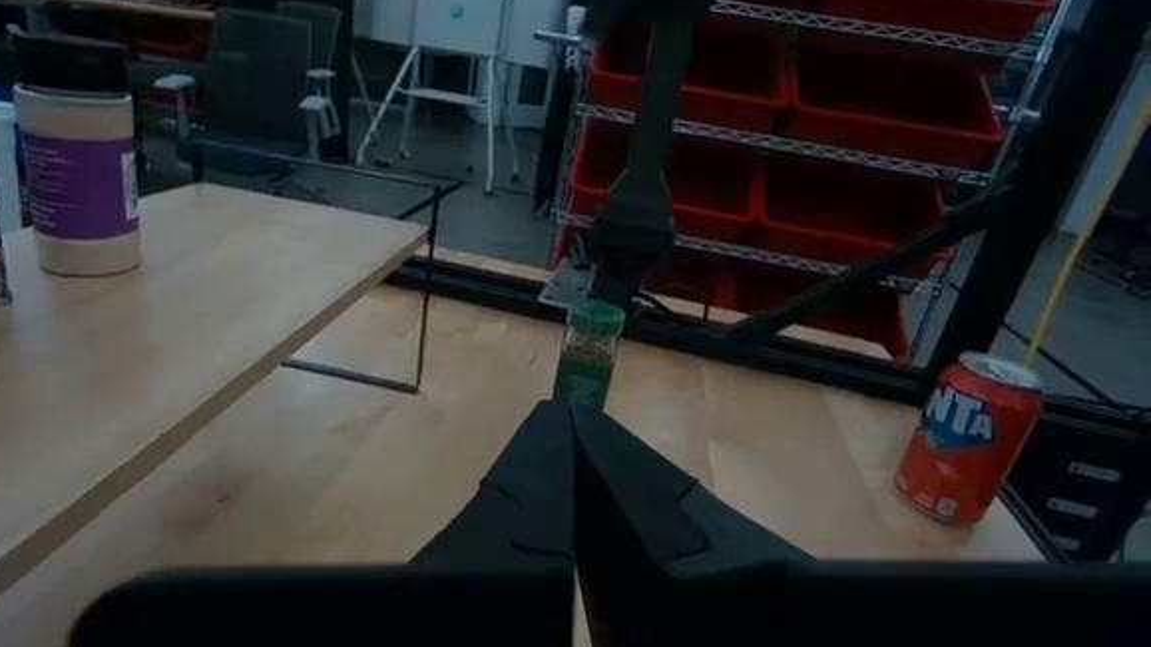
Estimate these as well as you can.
the red can at (984, 407) real-world length (cm)	13.3
the red can at (984, 407) camera distance (cm)	47.2
